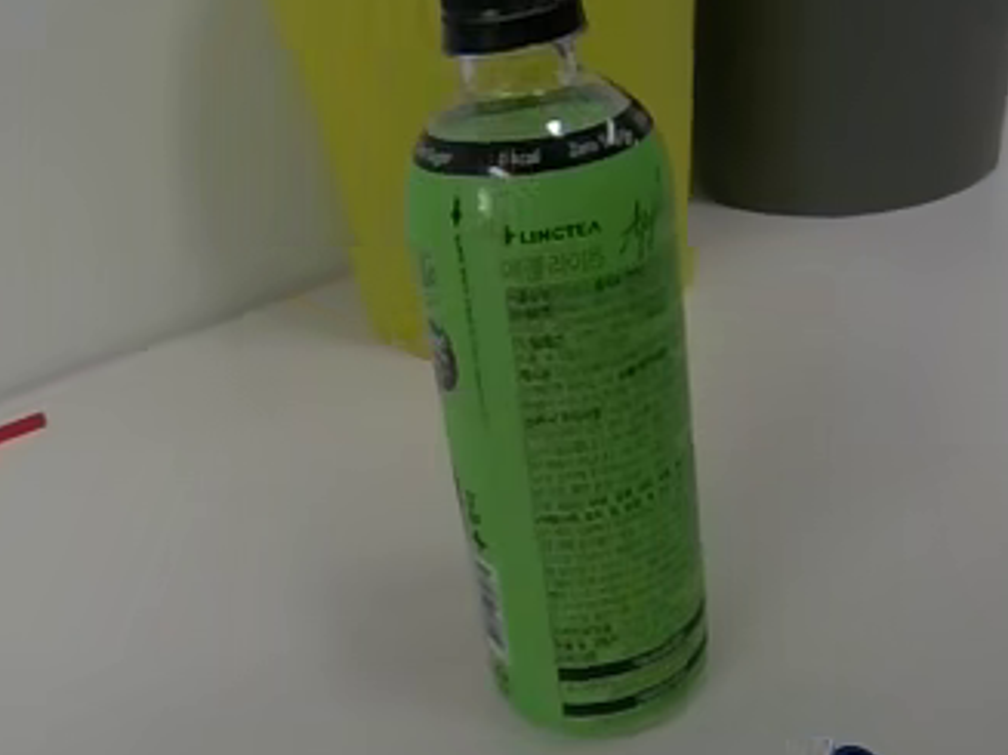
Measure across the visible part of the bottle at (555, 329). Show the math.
True size ≈ 6.0 cm
Endpoints: (429, 340), (684, 318)
Size in the image = √((684 - 429)² + (340 - 318)²) = 256 px
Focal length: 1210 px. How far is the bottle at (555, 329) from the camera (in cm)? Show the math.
Depth = focal length · true size / size in the image = 1210 · 6.0 / 256 = 28.4 cm
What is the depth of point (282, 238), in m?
0.650
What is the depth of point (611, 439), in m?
0.285
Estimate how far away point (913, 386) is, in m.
0.459
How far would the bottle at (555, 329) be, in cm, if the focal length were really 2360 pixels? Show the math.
Depth = focal length · true size / size in the image = 2360 · 6.0 / 256 = 55.3 cm
